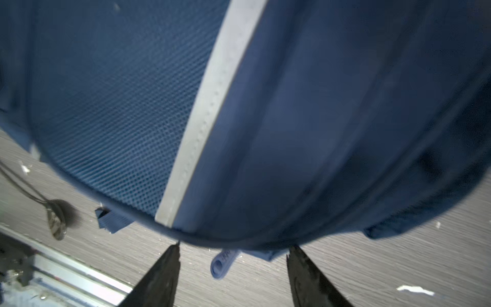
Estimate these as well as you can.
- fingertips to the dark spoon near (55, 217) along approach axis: 10.8cm
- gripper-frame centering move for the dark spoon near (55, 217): 23.7cm left, 8.6cm down
